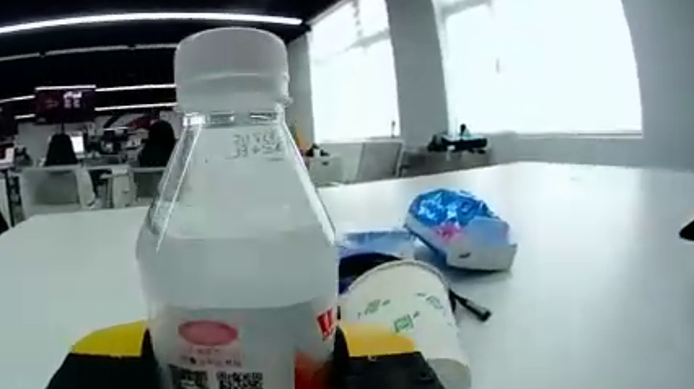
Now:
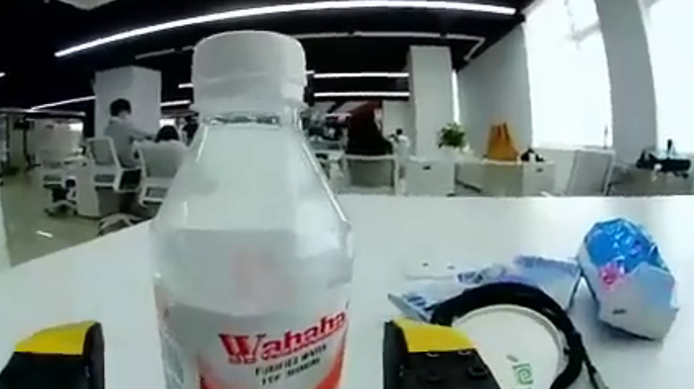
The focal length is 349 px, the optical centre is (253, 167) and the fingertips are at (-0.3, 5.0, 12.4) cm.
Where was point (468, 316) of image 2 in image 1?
[364, 276]
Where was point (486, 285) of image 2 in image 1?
[346, 257]
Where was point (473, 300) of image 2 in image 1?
[356, 265]
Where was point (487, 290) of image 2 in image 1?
[356, 259]
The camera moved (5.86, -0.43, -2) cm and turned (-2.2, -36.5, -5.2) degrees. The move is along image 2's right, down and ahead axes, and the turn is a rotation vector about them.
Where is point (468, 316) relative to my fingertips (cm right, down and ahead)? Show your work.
Same point in image 1: (364, 276)
Lens distortion: too large to triangulate
Depth by eye ~ 13.7 cm
Right of the camera ~ 10.7 cm
Down from the camera ~ 7.4 cm
From the fingertips = (right, down, depth) - fingertips = (10.7, 7.4, 13.7) - (-0.3, 5.0, 12.4) = (11.0, 2.4, 1.3) cm
Would the fingertips close on that exact spot? no
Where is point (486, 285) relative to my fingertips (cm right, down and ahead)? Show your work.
Same point in image 1: (346, 257)
Lens distortion: too large to triangulate
Depth by eye ~ 22.4 cm
Right of the camera ~ 18.9 cm
Down from the camera ~ 9.5 cm
From the fingertips = (right, down, depth) - fingertips = (18.9, 9.5, 22.4) - (-0.3, 5.0, 12.4) = (19.2, 4.5, 10.0) cm
Would the fingertips close on that exact spot? no
